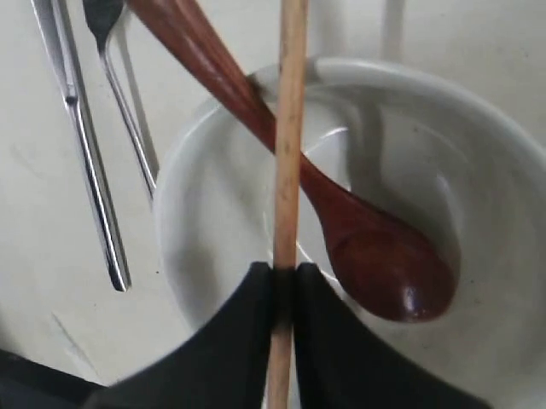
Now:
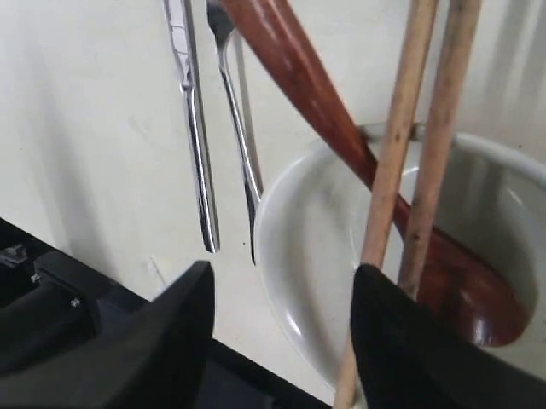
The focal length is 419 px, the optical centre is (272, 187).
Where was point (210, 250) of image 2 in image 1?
[120, 289]
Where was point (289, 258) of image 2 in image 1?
[199, 258]
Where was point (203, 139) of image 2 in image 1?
[95, 153]
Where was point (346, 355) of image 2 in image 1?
[271, 349]
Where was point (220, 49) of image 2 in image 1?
[102, 52]
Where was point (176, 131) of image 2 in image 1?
[65, 154]
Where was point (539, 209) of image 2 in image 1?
[443, 159]
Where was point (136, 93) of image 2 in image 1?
[15, 118]
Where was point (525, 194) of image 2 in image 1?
[427, 147]
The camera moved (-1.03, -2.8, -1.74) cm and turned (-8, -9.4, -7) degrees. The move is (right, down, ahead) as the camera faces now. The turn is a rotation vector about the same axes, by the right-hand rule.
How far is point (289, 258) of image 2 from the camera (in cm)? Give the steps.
Match in image 1: (199, 258)
Lens distortion: small
With the camera's turn undone = (199, 258) rotated by (8, 9.4, 7) degrees = (265, 193)
Shift in y = 193 - 258 = -65 px
Pixels from centre = 193 - 187 = 6 px
Depth = (focal length · move down - pixels from centre · move ahead) / shift = (419 · (-2.8) - 6 · (-1.74)) / (-65) = (-1173.2 - (-10.44)) / (-65) = -1162.76 / (-65) = 17.9 cm
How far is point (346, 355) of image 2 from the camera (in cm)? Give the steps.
Match in image 1: (271, 349)
Lens distortion: small
With the camera's turn undone = (271, 349) rotated by (8, 9.4, 7) degrees = (323, 289)
Shift in y = 289 - 355 = -66 px
Pixels from centre = 289 - 187 = 102 px
Depth = (focal length · move down - pixels from centre · move ahead) / shift = (419 · (-2.8) - 102 · (-1.74)) / (-66) = (-1173.2 - (-177.48)) / (-66) = -995.72 / (-66) = 15.1 cm
